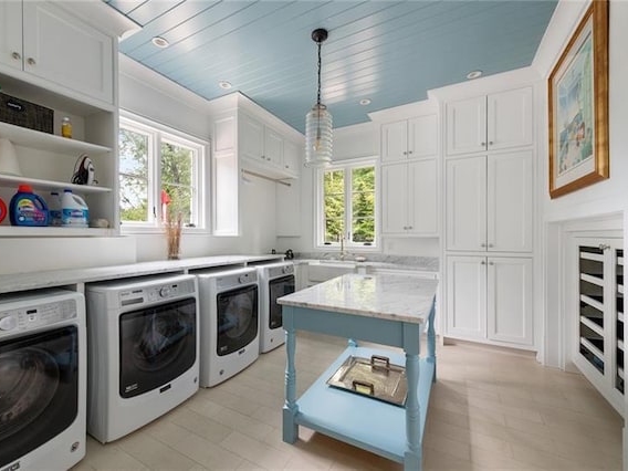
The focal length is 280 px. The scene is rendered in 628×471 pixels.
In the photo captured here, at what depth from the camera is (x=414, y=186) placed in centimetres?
347

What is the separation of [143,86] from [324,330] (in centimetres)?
272

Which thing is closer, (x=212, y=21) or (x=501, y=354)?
(x=212, y=21)

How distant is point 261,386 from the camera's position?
225cm

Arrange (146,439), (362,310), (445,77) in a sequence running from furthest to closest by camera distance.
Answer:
(445,77) → (146,439) → (362,310)

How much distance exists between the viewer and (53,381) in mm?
1338

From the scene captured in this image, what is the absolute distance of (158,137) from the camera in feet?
8.85

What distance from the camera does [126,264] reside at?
2.24 metres

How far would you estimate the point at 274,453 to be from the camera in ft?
5.08

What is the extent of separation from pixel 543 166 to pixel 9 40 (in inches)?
158

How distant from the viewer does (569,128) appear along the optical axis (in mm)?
2128

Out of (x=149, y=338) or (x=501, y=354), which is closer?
(x=149, y=338)

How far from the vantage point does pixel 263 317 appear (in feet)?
9.41

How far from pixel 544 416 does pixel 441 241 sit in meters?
1.66

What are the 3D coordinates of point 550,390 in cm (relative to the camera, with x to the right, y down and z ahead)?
(182, 120, 224)

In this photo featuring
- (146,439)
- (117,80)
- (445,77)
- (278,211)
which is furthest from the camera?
(278,211)

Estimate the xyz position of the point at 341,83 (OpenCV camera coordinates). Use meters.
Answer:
(0.26, -1.53, 2.81)

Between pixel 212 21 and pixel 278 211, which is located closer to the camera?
pixel 212 21

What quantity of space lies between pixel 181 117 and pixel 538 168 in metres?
3.59

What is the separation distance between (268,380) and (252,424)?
547 millimetres

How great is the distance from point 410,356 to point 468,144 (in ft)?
8.30

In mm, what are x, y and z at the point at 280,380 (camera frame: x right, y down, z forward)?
(-294, 1232, 2344)

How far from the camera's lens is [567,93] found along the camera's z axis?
2.16m
